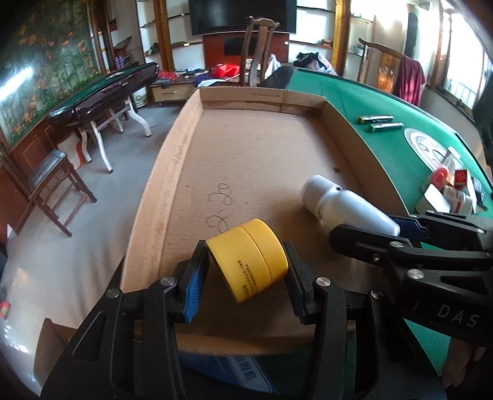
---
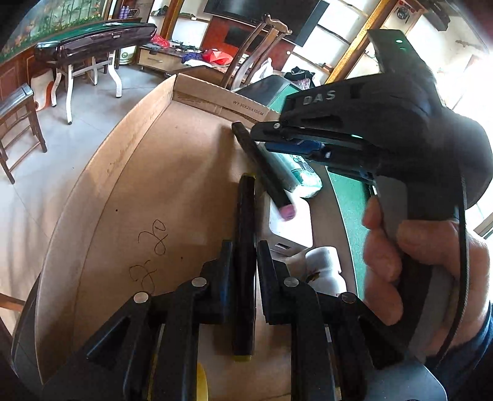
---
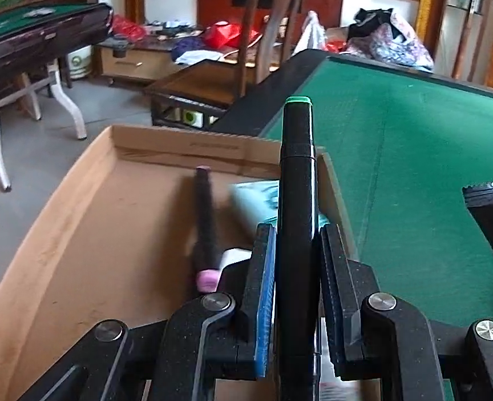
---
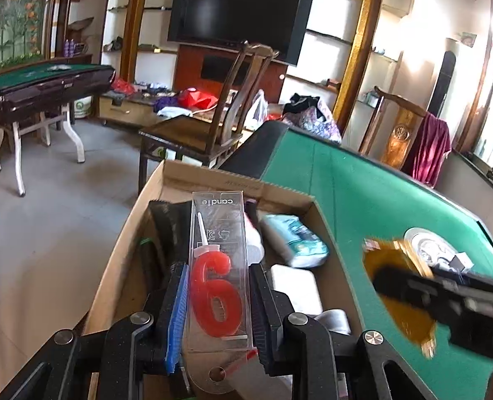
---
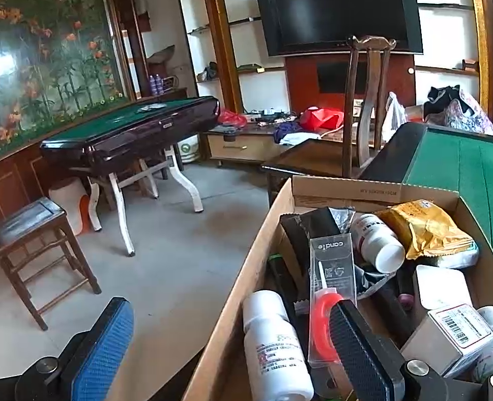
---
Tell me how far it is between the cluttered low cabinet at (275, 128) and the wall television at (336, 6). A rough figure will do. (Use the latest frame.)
1094 millimeters

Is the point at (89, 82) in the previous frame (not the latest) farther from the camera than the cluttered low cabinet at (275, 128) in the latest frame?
no

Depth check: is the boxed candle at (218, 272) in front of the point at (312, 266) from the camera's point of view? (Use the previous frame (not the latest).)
yes

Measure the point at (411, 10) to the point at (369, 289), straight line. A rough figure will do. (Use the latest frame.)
2254 millimeters

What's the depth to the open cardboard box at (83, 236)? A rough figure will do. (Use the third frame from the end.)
251 millimeters

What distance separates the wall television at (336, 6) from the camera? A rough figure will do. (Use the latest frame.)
1937 millimeters

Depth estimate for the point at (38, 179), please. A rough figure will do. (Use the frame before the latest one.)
1387 millimeters

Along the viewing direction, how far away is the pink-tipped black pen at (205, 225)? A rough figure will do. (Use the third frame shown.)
258 millimeters

